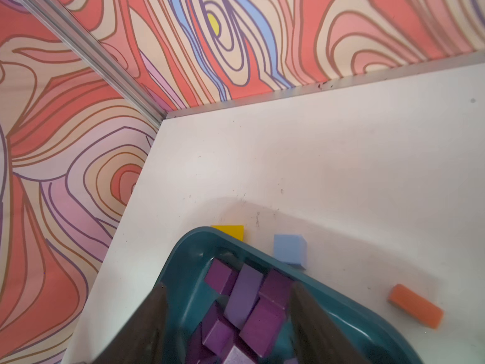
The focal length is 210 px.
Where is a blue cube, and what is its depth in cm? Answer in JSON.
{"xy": [290, 244], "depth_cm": 23.7}
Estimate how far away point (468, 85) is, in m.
0.245
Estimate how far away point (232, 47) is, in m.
0.370
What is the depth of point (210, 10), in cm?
32.8
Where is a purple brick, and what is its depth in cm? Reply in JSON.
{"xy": [244, 295], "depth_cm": 24.8}
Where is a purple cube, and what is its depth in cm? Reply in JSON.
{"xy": [221, 276], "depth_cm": 25.7}
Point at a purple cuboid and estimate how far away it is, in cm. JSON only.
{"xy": [217, 329], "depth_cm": 23.5}
